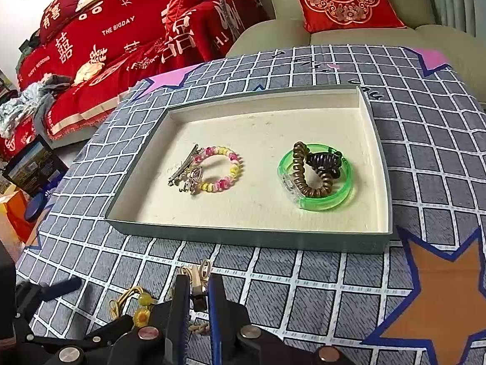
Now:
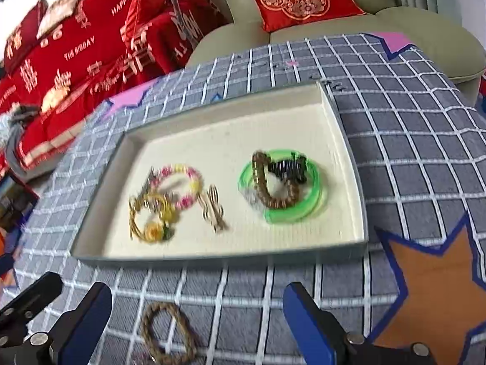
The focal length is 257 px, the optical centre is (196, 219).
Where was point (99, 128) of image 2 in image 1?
[138, 104]
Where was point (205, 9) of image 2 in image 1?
[248, 2]
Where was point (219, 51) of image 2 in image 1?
[261, 45]
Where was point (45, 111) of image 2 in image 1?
[77, 83]
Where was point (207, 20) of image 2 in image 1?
[248, 13]
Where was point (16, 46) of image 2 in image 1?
[54, 18]
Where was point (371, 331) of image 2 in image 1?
[385, 320]
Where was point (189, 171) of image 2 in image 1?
[231, 154]
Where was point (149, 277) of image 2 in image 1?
[182, 247]
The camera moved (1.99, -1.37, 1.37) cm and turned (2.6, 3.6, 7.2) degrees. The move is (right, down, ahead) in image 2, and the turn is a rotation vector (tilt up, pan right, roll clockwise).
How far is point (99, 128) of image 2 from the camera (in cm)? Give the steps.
Match in image 1: (138, 104)
Lens distortion: too large to triangulate
Depth ≈ 51.8 cm
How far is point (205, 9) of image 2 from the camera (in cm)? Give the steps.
Match in image 1: (248, 2)
Lens distortion: too large to triangulate
Depth ≈ 105.1 cm
